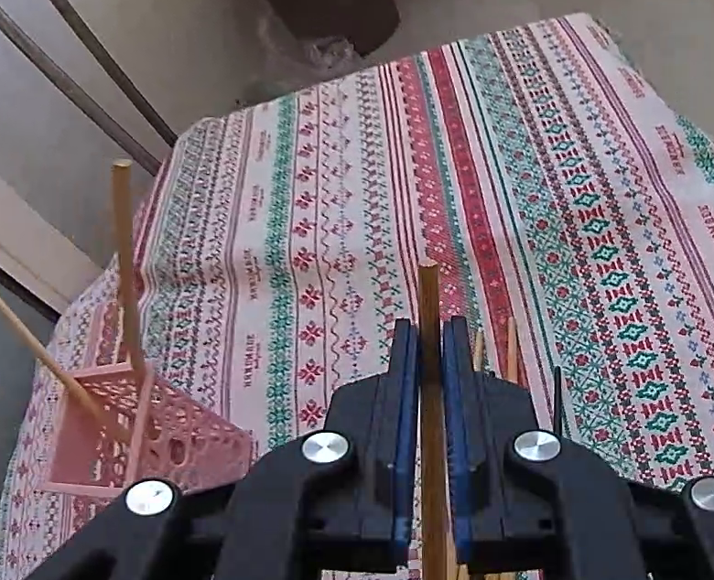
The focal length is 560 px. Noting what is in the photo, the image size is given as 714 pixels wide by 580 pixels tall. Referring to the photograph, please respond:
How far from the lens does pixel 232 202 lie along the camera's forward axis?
47.7cm

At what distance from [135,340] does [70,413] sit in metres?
0.084

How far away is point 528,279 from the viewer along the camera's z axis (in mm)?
318

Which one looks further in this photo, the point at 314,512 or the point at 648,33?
the point at 648,33

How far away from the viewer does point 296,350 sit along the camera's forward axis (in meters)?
0.373

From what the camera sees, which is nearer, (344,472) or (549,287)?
(344,472)

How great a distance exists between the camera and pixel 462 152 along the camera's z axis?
387mm

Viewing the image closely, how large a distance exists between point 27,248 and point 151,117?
12.01 inches

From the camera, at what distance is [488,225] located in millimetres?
339

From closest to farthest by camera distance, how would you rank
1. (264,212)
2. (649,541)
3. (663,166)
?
(649,541) → (663,166) → (264,212)

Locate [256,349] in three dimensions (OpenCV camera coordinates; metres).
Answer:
(-0.070, 0.042, 0.389)

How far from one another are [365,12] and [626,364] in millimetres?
844

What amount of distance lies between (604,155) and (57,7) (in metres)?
0.653

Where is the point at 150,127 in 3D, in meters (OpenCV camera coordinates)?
(-0.319, -0.234, 0.793)

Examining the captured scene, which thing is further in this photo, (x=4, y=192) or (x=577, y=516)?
(x=4, y=192)

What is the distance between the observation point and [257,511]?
6.9cm

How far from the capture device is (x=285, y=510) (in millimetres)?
69

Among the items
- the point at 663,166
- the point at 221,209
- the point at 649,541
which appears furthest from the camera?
the point at 221,209

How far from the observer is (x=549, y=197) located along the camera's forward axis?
0.329 metres

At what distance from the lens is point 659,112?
1.085 feet

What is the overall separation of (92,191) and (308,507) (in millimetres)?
747

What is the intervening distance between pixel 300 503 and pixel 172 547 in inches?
0.74

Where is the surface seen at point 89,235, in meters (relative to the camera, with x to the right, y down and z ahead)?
(-0.360, -0.060, 0.695)
